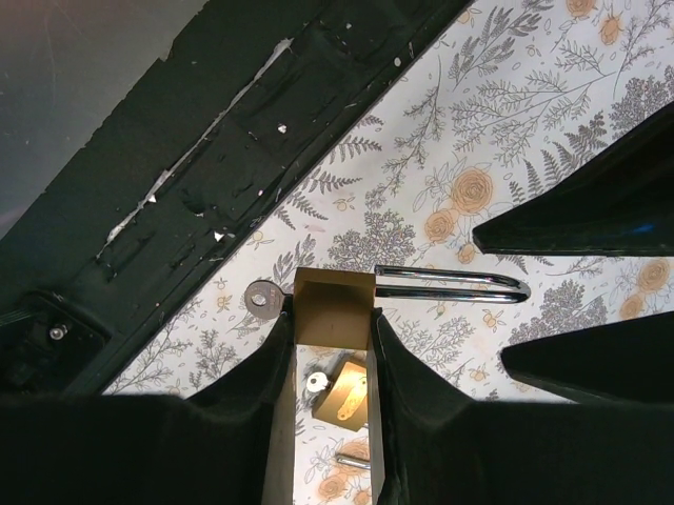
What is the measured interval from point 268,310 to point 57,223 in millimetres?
173

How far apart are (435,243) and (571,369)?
0.750ft

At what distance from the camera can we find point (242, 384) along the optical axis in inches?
3.04

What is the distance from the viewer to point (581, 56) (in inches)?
13.53

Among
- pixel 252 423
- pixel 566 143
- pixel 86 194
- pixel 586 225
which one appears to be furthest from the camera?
pixel 566 143

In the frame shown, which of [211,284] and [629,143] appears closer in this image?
[629,143]

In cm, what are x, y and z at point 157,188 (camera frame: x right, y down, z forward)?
(-13.5, -5.1, 31.0)

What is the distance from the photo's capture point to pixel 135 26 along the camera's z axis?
0.278m

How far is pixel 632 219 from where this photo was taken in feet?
0.368

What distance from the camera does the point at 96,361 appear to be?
0.343m

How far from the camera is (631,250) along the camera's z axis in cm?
10.7

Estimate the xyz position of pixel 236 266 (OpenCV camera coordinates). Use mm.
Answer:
(-83, 8, 340)

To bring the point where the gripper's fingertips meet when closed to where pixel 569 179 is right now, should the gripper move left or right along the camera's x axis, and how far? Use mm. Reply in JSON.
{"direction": "right", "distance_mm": 79}

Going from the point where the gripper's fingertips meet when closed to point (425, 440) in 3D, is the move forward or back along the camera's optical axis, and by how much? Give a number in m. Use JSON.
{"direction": "back", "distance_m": 0.088}

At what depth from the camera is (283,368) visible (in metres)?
0.107

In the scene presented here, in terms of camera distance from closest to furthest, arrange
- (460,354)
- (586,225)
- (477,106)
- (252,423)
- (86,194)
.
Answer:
(252,423) < (586,225) < (86,194) < (477,106) < (460,354)

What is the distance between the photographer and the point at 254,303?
1.158 ft

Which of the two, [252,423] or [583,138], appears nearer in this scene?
[252,423]

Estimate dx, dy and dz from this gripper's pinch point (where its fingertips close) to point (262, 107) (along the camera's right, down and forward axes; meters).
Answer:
(-0.055, -0.131, 0.160)

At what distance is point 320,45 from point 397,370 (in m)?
0.282

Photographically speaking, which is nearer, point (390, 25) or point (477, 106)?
point (390, 25)

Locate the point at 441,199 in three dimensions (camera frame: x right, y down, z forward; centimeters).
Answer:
(9.0, -5.0, 35.8)

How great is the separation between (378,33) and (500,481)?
330 millimetres

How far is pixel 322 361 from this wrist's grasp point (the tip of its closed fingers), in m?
0.247

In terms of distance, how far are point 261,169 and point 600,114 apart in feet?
0.989

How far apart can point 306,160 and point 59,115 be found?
0.176 m

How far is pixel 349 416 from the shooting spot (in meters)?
0.388
